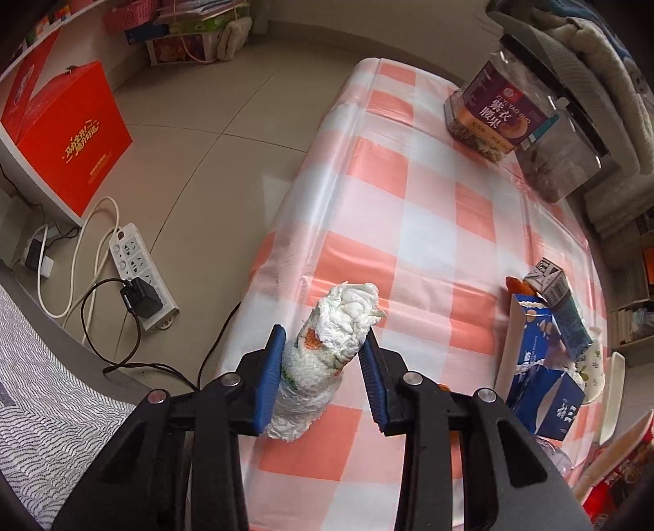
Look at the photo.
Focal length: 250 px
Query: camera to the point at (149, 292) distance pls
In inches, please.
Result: 12.6
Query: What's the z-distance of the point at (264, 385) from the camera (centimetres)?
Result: 7.6
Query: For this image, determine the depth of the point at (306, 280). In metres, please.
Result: 0.166
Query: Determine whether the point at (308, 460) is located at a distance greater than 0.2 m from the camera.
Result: no
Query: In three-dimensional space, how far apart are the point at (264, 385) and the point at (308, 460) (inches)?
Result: 4.0
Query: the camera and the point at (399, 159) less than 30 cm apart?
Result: yes
